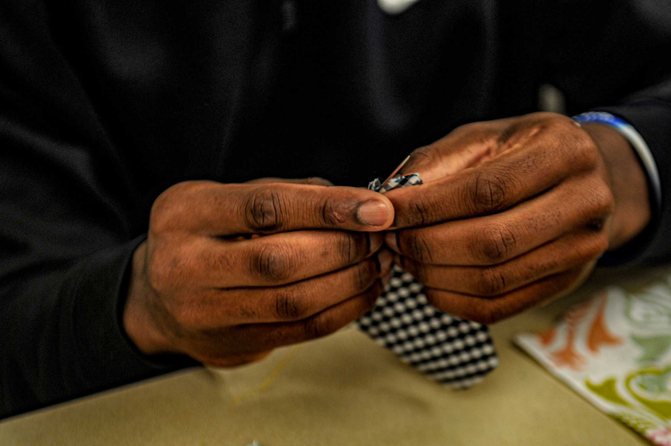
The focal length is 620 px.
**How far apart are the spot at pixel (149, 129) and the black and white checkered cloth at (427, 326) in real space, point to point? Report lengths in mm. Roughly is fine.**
Around 160 mm.

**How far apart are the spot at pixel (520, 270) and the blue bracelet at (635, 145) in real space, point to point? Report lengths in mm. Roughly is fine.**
Around 106 mm.

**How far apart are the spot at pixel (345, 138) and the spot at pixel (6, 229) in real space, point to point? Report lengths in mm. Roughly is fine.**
Around 163 mm.

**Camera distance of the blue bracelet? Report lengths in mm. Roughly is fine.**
Around 286 mm.

